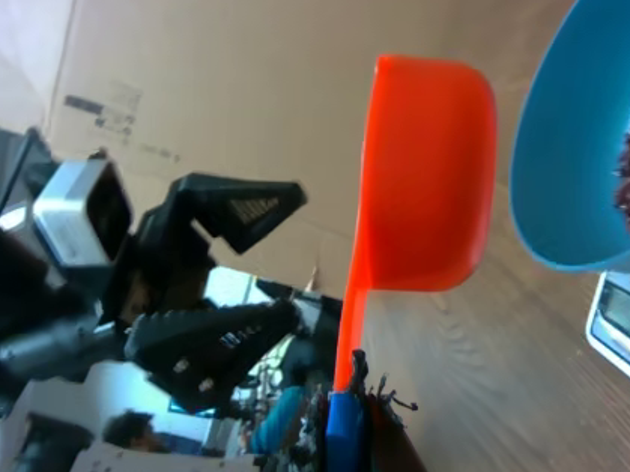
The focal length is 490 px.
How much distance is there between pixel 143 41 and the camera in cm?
94.9

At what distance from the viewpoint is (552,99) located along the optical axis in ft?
0.934

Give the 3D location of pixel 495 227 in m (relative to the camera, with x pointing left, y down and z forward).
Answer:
(-0.194, -0.009, 0.510)

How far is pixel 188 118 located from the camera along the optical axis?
39.50 inches

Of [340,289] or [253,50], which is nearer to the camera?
[253,50]

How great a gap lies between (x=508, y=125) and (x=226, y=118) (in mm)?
613

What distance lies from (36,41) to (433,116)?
106.0 cm

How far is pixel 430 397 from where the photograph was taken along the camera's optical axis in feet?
1.823

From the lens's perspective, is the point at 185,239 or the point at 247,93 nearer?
the point at 185,239

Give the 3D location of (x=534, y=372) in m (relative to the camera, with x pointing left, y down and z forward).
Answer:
(-0.175, 0.109, 0.373)

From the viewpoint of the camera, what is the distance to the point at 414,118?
0.350 feet

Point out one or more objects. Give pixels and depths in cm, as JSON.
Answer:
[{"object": "tan cardboard-looking panel", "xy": [230, 63], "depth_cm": 95.7}]

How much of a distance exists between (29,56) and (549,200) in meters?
1.010

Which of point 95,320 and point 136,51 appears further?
point 136,51

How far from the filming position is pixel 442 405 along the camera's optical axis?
52.0cm

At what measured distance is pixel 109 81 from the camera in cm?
98.0

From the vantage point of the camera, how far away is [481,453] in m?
0.417

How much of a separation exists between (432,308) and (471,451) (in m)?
0.216
